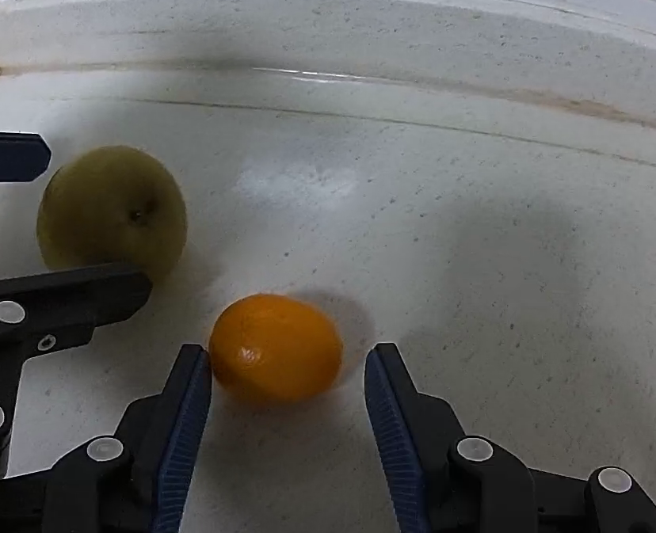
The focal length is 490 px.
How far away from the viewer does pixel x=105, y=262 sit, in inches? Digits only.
5.0
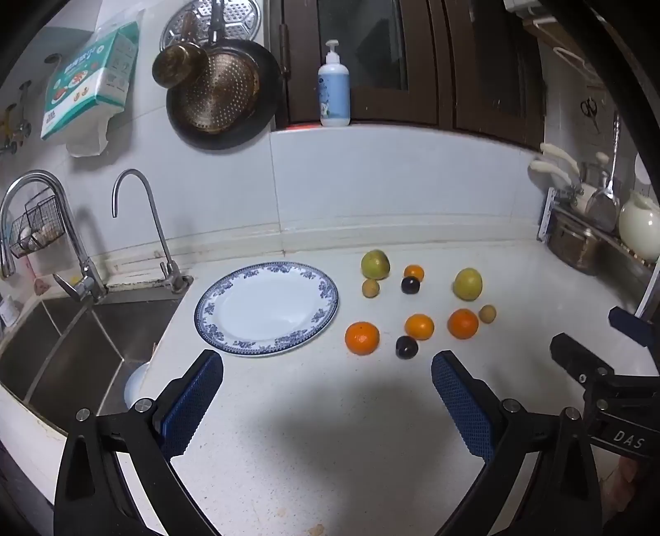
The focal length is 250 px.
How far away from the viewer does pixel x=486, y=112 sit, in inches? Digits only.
17.2
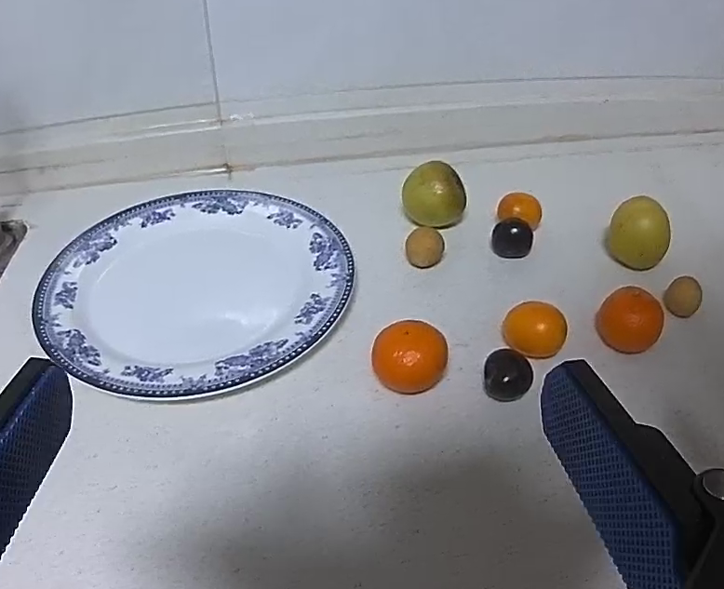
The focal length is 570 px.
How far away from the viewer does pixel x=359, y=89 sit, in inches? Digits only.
19.7
